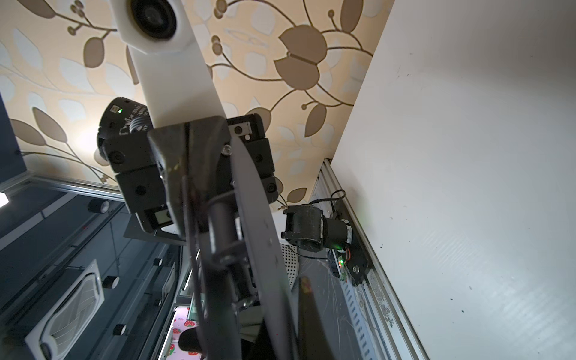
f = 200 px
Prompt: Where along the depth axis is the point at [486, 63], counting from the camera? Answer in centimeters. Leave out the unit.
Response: 24.9

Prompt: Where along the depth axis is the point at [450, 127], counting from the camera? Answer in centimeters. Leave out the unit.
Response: 28.0

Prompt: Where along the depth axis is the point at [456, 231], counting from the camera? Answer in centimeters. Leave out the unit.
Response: 24.5

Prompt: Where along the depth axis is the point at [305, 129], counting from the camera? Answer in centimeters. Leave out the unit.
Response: 67.3

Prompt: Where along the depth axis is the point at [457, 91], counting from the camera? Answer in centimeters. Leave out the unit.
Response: 27.9

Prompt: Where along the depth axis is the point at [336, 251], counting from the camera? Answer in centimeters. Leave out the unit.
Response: 48.3

